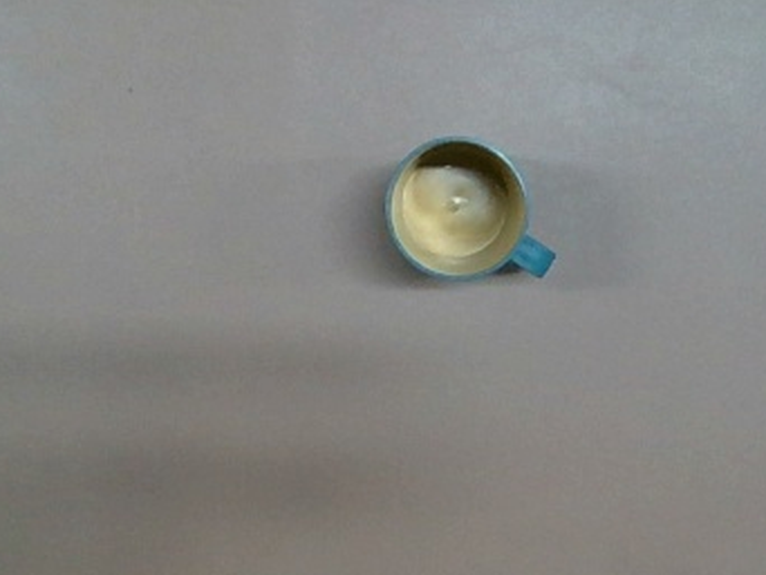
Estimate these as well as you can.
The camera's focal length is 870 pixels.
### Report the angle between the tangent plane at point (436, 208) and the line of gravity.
84°

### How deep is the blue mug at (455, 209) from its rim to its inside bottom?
3.8 cm

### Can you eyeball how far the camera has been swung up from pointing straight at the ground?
8°

